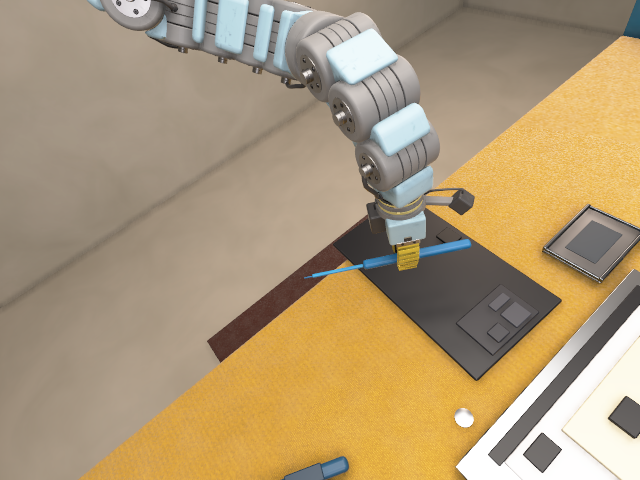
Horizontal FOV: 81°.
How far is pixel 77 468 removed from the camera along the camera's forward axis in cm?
141.5

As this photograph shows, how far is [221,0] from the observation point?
0.536 metres

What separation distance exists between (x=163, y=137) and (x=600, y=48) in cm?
267.8

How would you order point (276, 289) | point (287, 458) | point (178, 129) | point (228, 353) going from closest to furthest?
point (287, 458)
point (228, 353)
point (276, 289)
point (178, 129)

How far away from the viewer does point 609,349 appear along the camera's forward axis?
1.910ft

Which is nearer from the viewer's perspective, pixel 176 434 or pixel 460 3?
pixel 176 434

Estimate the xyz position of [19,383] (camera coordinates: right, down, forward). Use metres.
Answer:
(-1.381, 0.660, 1.712)

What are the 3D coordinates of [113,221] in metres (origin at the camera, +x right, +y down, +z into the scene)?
(-1.207, -0.108, 2.177)

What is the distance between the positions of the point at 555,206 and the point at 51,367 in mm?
2088

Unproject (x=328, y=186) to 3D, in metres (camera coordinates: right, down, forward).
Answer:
(0.047, -0.297, 2.066)

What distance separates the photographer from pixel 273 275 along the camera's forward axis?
177.2 cm

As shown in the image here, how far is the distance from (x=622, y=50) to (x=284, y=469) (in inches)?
53.84

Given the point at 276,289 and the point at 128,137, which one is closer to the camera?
the point at 276,289

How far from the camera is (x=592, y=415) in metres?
0.529

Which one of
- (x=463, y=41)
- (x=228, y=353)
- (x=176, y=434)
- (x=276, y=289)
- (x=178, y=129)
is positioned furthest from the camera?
(x=463, y=41)

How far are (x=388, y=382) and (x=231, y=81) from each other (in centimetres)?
201.9

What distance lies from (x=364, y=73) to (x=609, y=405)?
568 millimetres

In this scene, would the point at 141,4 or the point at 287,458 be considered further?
the point at 287,458

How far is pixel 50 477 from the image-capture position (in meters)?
1.416

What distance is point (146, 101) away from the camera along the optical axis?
194.1 cm

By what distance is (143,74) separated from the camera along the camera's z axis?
73.48 inches

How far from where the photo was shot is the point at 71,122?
1787 millimetres

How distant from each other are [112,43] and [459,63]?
2.088 metres
